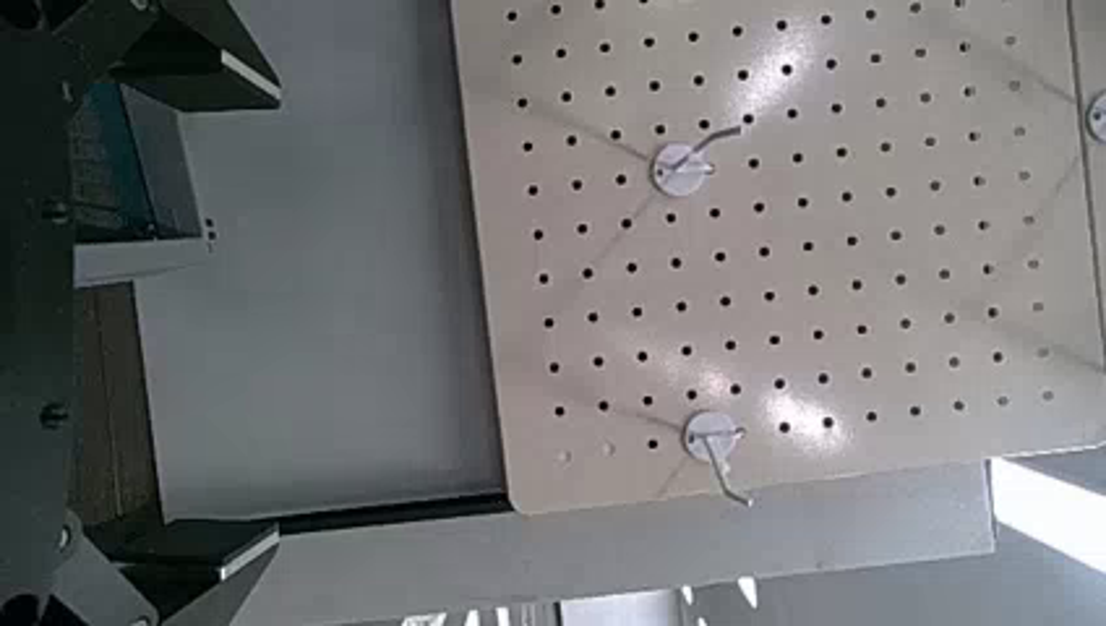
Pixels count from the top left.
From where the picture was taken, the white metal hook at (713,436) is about 36.6cm away.
